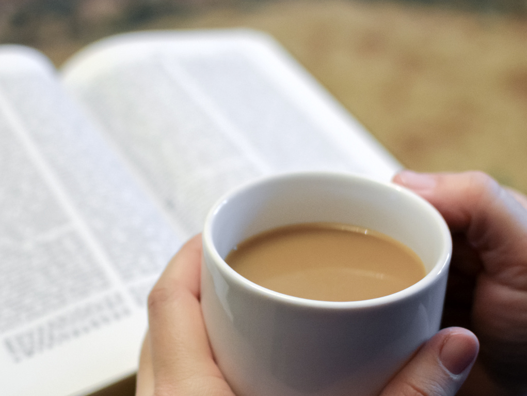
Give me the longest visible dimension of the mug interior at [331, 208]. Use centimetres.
8.6
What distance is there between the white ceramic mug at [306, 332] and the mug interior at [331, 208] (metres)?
0.078
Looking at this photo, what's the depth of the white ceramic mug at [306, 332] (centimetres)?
27.9
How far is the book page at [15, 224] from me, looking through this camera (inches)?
18.1
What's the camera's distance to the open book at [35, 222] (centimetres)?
46.0
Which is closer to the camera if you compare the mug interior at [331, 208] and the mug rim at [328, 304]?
mug rim
